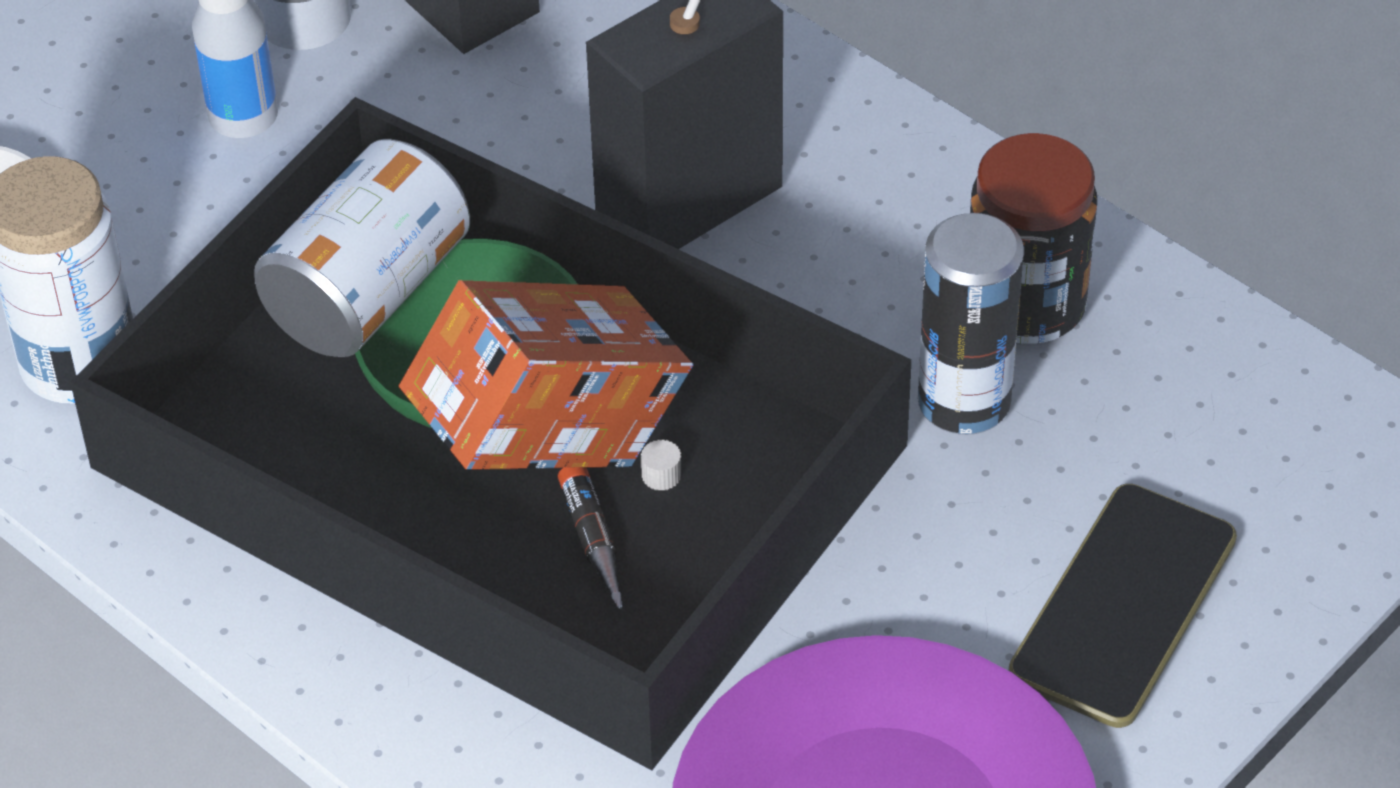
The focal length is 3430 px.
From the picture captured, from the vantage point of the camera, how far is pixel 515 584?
1873 millimetres

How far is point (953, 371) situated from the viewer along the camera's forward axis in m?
1.896

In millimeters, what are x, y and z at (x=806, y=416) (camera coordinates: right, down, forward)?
(60, 13, 1947)

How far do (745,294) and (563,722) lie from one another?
0.877 ft

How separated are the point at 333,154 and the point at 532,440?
0.963 feet

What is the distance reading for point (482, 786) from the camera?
1.792 metres

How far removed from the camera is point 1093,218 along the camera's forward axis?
1.925m

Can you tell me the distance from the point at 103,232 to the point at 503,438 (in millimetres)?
271

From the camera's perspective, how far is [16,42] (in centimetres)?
215.7

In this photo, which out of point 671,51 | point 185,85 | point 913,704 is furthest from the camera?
point 185,85

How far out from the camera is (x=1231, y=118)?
11.068 feet

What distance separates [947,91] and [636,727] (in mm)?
1719

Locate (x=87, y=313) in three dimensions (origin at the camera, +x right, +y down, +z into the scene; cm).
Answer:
(-34.0, -4.5, 190.7)

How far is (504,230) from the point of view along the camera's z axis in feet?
6.588

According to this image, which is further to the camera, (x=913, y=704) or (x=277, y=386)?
(x=277, y=386)

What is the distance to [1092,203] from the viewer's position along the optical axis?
192.6 centimetres

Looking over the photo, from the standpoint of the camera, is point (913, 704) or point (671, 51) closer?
point (913, 704)
